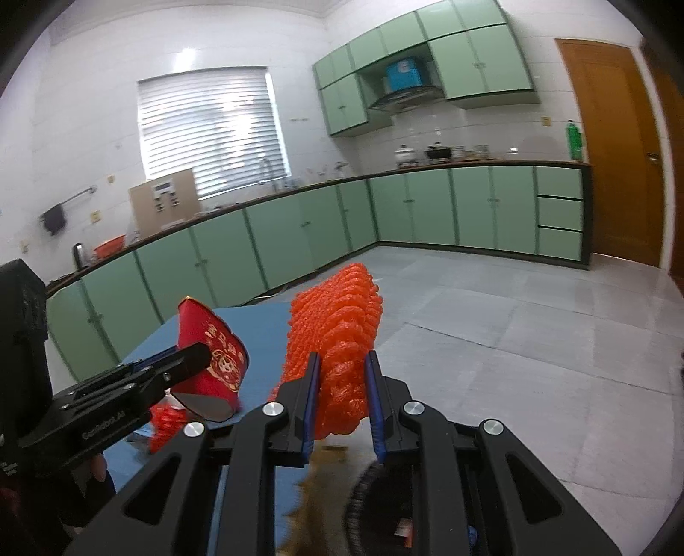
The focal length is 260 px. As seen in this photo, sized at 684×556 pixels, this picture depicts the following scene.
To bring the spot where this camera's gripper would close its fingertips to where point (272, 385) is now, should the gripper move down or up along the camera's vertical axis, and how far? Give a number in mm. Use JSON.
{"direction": "down", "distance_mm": 89}

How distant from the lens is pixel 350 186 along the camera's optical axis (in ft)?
7.725

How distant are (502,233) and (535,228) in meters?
0.276

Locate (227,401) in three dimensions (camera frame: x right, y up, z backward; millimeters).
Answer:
(-78, -74, -154)

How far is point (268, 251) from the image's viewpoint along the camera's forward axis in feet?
6.276

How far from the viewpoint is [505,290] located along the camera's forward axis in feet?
4.433

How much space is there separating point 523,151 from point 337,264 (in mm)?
2053

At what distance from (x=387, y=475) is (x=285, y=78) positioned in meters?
3.270

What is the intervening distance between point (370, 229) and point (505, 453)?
2.674m

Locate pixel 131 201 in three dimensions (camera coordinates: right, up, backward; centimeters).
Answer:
(-148.2, 62.8, -131.0)

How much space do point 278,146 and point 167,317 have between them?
1.912m

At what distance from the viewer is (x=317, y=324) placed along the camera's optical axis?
0.453 feet

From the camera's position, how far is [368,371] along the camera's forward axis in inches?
4.06

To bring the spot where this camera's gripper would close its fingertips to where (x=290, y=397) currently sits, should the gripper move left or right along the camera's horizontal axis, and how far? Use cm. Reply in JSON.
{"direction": "left", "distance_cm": 2.0}

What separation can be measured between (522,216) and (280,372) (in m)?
1.951

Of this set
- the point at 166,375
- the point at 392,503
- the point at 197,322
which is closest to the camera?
the point at 166,375

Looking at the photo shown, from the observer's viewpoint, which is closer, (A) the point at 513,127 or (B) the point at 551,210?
(B) the point at 551,210

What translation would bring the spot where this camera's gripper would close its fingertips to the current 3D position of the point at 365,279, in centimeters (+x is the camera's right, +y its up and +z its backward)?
(1.2, 4.3, -2.6)

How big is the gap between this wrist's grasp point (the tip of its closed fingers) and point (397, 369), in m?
0.943

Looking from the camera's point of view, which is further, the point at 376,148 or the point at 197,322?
the point at 376,148

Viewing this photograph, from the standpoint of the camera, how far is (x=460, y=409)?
2.417ft

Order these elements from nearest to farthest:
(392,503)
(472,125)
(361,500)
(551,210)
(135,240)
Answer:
(361,500) < (392,503) < (551,210) < (135,240) < (472,125)

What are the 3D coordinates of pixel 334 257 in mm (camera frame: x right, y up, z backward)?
(-75, 299, -2357)

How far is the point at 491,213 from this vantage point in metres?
1.720

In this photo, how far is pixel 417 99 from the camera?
192.8 centimetres

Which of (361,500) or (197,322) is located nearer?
(197,322)

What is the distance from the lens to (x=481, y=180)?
1664mm
